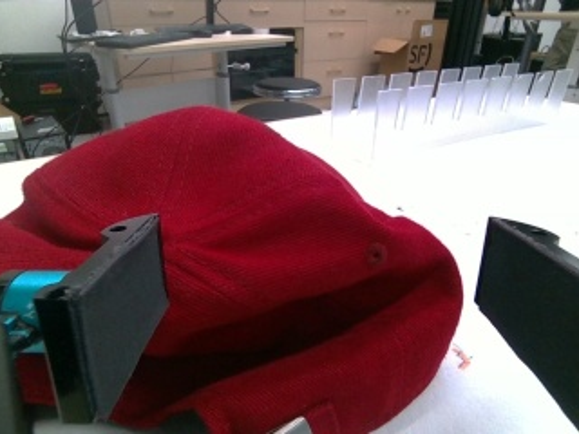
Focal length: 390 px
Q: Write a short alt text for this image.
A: A robot gripper's view of a red cap on a white table in a workroom.
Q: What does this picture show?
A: A crumpled red cap lies on a white table between two dark gripper fingers, with a row of clear upright panels, a stool and drawers behind it.
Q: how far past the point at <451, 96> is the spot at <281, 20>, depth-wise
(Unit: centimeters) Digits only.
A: 211.6
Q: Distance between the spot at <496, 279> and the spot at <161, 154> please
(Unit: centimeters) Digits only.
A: 11.8
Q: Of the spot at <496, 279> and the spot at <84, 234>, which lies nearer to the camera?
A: spot at <496, 279>
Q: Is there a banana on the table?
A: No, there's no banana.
